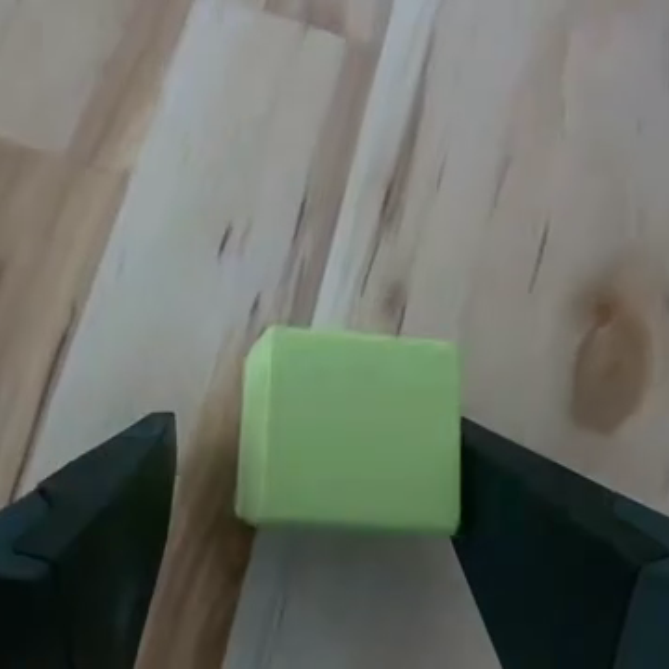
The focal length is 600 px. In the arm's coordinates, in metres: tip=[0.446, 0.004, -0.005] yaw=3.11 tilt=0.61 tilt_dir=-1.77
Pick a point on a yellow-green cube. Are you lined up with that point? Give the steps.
Yellow-green cube: at (350, 432)
Where the gripper would land if lowered vertically: (316, 444)
Error right in the picture: about 0.001 m
Error up in the picture: about 0.000 m
Picture right, in the arm's axes = (cos(yaw), sin(yaw)) = (cos(3.11), sin(3.11)) = (-1.000, 0.032)
Picture up, in the arm's axes = (-sin(yaw), cos(yaw)) = (-0.032, -1.000)
Move = error right * picture right + error up * picture up = 0.001 * (-1.000, 0.032) + 0.000 * (-0.032, -1.000) = (-0.001, 0.000) m
Target = tip + move = (0.446, 0.004) + (-0.001, 0.000) = (0.445, 0.004) m
Distance to move = sqrt((-0.001)^2 + 0.000^2) = 0.001 m
Lined up (within 0.02 m)? 0.001 < 0.02, so yes
